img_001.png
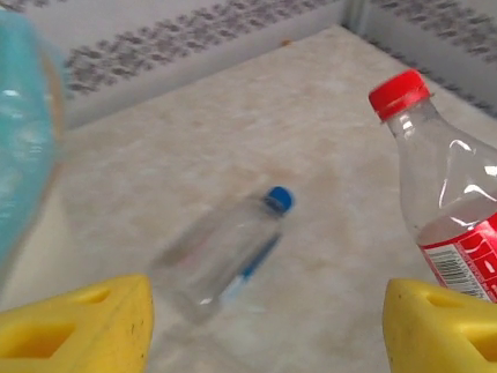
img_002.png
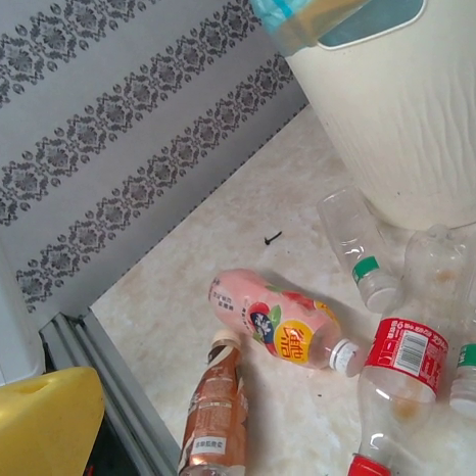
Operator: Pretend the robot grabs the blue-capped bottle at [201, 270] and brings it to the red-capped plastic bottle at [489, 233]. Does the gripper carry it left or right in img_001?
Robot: right
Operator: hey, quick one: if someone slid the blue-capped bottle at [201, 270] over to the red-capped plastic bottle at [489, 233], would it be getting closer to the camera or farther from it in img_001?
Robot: closer
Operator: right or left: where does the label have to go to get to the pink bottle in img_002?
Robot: left
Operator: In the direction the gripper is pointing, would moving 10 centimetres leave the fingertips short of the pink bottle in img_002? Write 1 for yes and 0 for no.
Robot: 1
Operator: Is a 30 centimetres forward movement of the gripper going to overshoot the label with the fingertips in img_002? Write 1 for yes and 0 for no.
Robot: 1
